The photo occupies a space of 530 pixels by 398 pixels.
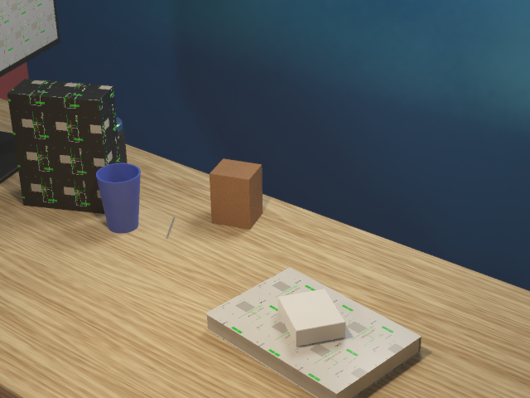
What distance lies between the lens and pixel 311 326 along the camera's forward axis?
134.9cm

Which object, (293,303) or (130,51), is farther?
(130,51)

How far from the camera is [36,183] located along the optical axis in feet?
5.70

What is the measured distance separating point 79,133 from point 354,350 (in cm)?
61.6

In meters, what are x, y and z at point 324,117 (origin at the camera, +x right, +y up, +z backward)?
(0.120, 0.165, -2.063)

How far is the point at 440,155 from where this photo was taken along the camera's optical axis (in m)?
1.92

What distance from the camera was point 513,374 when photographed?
133.7cm

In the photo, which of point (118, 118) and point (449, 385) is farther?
point (118, 118)

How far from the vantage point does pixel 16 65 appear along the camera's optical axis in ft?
6.42

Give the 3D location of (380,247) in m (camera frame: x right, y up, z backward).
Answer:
(0.184, -0.077, -1.624)

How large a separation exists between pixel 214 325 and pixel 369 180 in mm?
723

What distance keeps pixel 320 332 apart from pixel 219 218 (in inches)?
15.65

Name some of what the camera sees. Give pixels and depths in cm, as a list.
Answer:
- book [317, 361]: 132.3 cm

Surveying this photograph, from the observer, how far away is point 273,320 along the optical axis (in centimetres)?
140.6

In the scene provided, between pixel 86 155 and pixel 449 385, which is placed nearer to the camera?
pixel 449 385

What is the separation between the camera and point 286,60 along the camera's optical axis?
2.07 meters

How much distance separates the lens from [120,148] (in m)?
1.85

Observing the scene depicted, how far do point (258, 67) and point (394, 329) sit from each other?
888 millimetres
